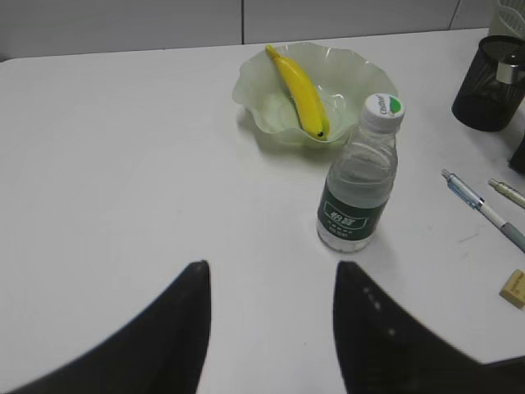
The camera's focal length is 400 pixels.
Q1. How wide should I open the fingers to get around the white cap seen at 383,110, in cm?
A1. 3.0 cm.

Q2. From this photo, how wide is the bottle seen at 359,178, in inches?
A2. 2.1 in.

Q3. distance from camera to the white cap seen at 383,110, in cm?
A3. 30.5 cm.

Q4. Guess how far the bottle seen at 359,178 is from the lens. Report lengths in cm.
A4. 33.9 cm.

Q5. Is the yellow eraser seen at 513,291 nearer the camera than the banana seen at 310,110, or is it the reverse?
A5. The yellow eraser.

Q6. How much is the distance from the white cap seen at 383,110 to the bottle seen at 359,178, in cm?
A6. 6.2 cm.

